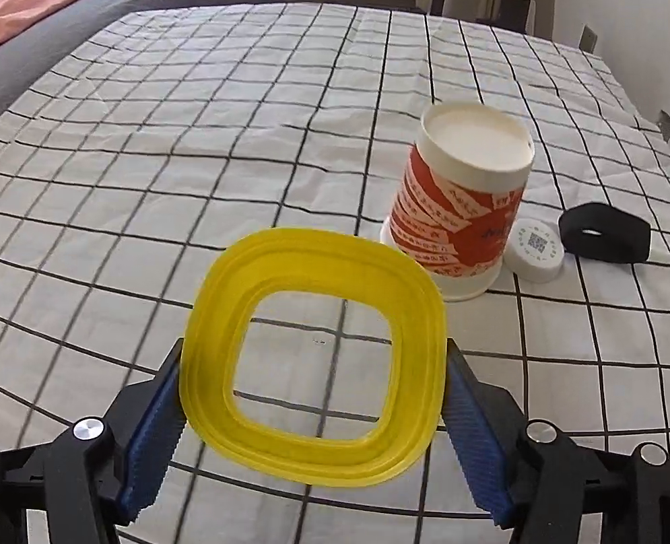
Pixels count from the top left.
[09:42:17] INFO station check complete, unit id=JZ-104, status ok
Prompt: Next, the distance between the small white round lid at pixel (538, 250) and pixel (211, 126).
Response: 0.246 metres

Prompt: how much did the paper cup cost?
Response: i can't tell what it cost from a photo.

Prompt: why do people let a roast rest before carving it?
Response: resting lets the juices settle back into the meat so fewer run out when you cut it.

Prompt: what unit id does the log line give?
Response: JZ-104

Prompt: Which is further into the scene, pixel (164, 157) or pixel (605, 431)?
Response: pixel (164, 157)

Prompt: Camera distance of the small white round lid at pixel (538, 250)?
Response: 0.216 metres

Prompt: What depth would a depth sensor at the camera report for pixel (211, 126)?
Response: 0.294 metres

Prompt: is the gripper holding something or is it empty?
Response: it's holding something between its two fingers.

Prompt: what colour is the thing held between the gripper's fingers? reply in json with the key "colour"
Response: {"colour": "yellow"}

